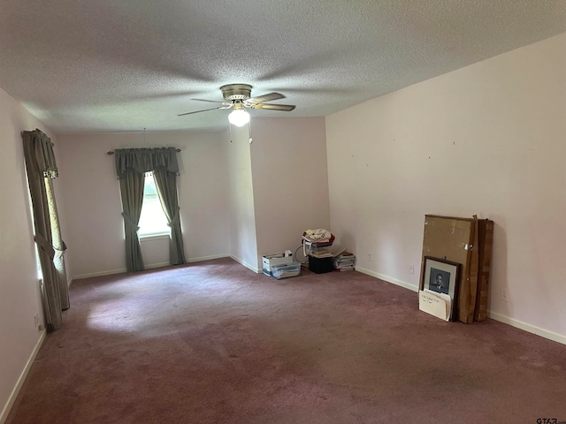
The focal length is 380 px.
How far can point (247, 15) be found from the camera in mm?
2111

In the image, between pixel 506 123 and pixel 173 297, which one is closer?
pixel 506 123

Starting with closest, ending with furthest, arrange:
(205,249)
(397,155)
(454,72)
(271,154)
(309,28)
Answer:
(309,28) < (454,72) < (397,155) < (271,154) < (205,249)

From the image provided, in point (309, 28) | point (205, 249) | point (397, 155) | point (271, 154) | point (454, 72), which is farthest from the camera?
point (205, 249)

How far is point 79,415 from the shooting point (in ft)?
8.07

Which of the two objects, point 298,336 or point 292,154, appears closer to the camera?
point 298,336

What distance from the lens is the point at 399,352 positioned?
3.05 meters

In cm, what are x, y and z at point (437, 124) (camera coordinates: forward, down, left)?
(395, -91, -159)

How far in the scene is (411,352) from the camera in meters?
3.05

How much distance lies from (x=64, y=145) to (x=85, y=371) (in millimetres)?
4301

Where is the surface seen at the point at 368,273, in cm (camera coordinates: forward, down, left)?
(534, 86, -119)

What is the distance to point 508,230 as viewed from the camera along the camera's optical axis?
334cm

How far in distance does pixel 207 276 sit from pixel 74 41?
402 centimetres

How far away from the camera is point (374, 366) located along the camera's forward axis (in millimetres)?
2869

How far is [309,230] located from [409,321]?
7.69ft

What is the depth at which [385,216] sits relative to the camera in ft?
16.0

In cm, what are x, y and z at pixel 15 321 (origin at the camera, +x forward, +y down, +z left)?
(292, 83, 204)

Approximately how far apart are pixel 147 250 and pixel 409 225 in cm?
444

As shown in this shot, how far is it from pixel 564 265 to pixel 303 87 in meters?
2.71

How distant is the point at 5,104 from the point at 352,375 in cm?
360

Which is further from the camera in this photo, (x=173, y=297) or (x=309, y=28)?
(x=173, y=297)

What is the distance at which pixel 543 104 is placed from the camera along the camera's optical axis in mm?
2971

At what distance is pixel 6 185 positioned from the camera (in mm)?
3064
